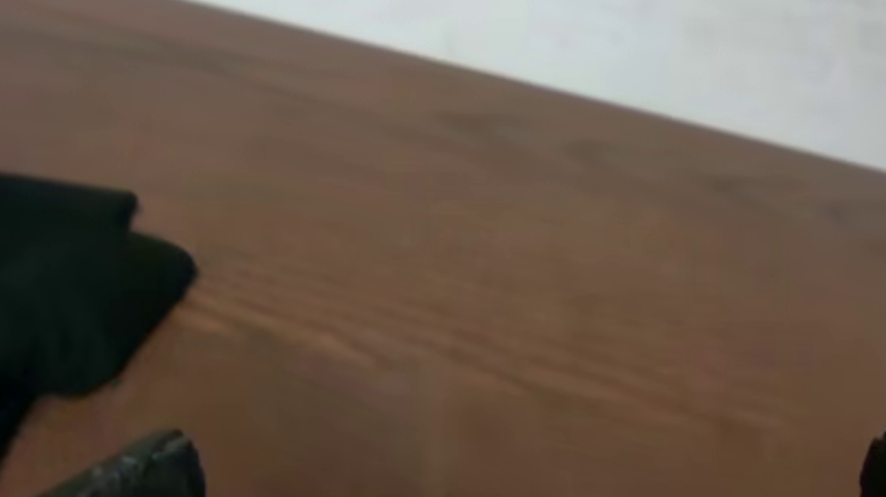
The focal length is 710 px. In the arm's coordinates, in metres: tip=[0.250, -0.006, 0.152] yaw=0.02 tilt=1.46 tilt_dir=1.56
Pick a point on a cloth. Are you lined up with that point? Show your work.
Cloth: at (3, 293)
Where the gripper would land if it went straight down: below the image
Offset right in the image ≈ -0.160 m
Offset up in the image ≈ 0.131 m
Image right, in the arm's axes = (cos(yaw), sin(yaw)) = (cos(0.02), sin(0.02)) = (1.000, 0.020)
Image up, in the arm's axes = (-sin(yaw), cos(yaw)) = (-0.020, 1.000)
Move = offset right × image right + offset up × image up = -0.160 × (1.000, 0.020) + 0.131 × (-0.020, 1.000) = (-0.163, 0.128) m
Goal = tip + move = (0.250, -0.006) + (-0.163, 0.128) = (0.087, 0.122) m
Distance to move = √((-0.163)² + 0.128²) = 0.207 m
Lined up (within 0.02 m)? 0.207 ≥ 0.02, so no
